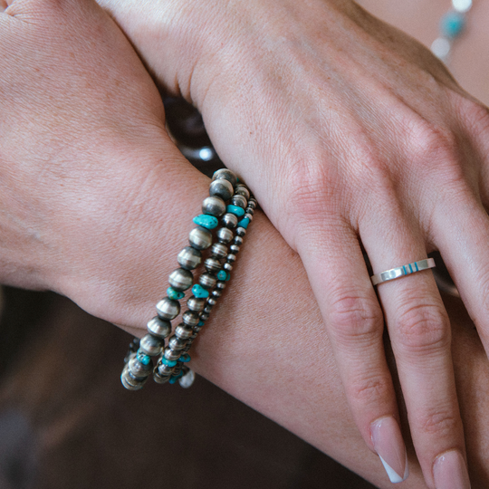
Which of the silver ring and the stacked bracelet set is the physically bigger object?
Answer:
The stacked bracelet set
